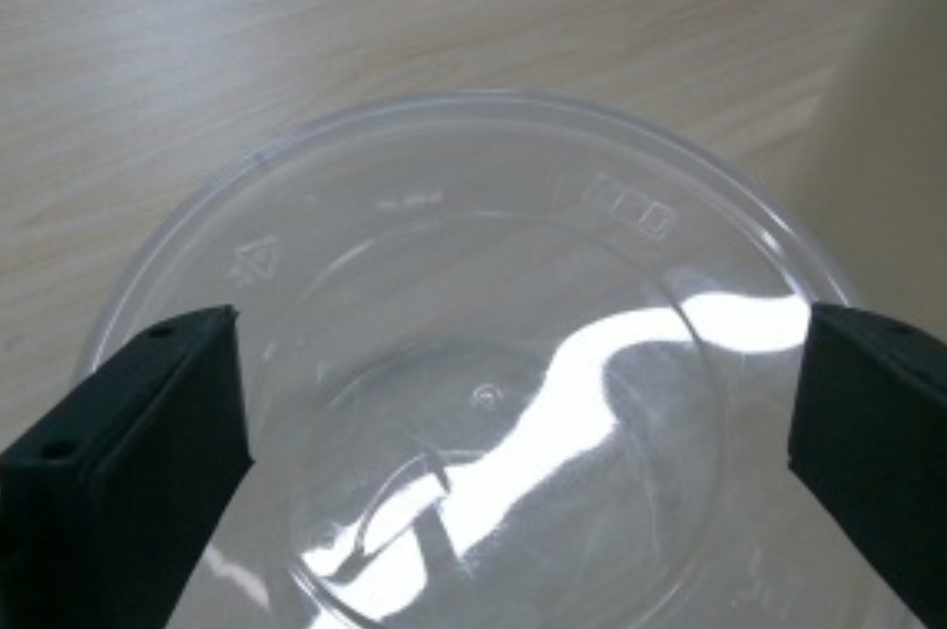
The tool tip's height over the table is 62 mm.
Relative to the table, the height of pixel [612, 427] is 0 mm.
